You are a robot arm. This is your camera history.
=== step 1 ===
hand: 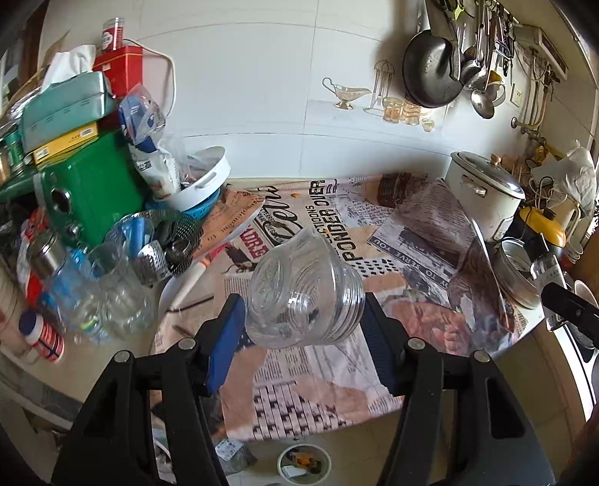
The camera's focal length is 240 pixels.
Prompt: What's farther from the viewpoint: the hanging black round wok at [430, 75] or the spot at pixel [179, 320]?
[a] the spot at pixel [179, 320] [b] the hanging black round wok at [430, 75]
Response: [b] the hanging black round wok at [430, 75]

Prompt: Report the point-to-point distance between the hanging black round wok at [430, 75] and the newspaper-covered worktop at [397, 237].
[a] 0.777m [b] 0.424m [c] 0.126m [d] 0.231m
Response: [b] 0.424m

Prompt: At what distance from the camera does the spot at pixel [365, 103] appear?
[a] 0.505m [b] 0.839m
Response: [a] 0.505m

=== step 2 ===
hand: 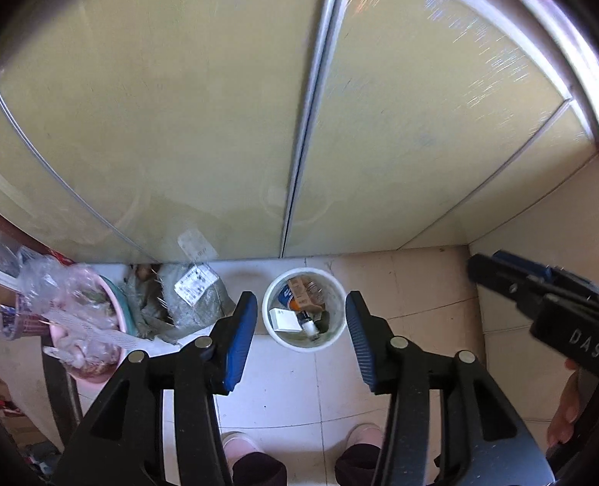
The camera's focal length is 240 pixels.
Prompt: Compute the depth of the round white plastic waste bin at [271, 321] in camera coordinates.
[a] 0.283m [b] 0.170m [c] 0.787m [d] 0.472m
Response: [d] 0.472m

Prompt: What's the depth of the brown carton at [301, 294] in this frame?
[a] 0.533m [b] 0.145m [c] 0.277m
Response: [a] 0.533m

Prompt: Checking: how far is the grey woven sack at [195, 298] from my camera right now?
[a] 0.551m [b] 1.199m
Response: [a] 0.551m

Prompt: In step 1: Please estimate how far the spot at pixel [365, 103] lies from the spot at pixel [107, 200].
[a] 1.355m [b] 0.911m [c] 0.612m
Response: [c] 0.612m

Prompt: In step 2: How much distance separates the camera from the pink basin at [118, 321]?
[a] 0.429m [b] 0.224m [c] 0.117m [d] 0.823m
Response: [a] 0.429m

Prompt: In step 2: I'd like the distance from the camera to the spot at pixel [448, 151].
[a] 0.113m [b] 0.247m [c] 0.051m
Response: [b] 0.247m

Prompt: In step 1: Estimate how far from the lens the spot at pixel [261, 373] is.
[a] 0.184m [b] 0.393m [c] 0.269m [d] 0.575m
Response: [c] 0.269m

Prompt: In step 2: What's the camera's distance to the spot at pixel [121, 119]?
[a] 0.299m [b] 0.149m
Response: [b] 0.149m

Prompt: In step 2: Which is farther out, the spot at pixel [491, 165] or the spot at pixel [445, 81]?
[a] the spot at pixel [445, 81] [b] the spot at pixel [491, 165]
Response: [b] the spot at pixel [491, 165]

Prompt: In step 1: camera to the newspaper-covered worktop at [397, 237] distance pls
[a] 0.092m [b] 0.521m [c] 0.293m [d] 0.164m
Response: [b] 0.521m

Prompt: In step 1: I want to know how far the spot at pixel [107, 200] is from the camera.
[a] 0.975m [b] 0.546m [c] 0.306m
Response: [c] 0.306m

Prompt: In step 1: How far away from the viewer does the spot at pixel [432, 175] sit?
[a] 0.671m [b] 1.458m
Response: [a] 0.671m

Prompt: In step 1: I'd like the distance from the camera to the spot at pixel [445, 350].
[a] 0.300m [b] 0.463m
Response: [a] 0.300m

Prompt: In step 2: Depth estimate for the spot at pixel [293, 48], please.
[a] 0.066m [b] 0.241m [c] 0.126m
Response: [c] 0.126m

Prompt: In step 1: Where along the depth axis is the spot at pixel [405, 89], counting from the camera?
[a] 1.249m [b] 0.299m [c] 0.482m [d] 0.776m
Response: [c] 0.482m

